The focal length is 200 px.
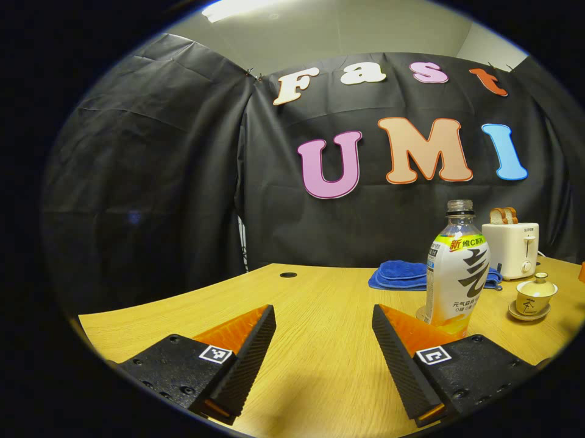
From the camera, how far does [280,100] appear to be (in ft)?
2.540

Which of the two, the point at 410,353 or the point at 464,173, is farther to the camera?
the point at 464,173

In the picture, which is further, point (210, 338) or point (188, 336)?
point (188, 336)

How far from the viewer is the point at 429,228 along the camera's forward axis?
0.530 m

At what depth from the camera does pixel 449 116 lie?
458 mm

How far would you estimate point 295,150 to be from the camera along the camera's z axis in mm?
745

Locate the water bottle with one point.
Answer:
(457, 267)

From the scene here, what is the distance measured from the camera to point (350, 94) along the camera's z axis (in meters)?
0.639

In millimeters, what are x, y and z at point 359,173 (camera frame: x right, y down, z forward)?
(231, -186, 636)

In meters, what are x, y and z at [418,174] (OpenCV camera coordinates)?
(0.417, -0.177, 0.538)

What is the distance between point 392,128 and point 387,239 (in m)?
0.462

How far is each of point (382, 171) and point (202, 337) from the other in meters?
0.682

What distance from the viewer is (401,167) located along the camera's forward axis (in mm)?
564

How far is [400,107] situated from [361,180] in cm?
38.6

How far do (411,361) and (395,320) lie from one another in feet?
0.156

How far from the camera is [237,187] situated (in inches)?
31.75

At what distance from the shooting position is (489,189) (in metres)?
0.411

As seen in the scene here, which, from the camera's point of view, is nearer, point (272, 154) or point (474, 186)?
point (474, 186)
